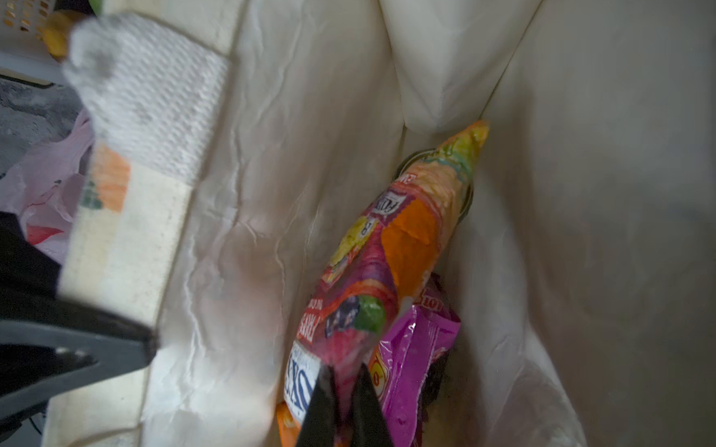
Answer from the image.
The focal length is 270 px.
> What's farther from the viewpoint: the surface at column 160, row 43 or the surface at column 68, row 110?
the surface at column 68, row 110
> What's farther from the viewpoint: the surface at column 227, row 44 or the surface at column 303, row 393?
the surface at column 303, row 393
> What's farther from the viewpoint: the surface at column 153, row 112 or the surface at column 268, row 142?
the surface at column 268, row 142
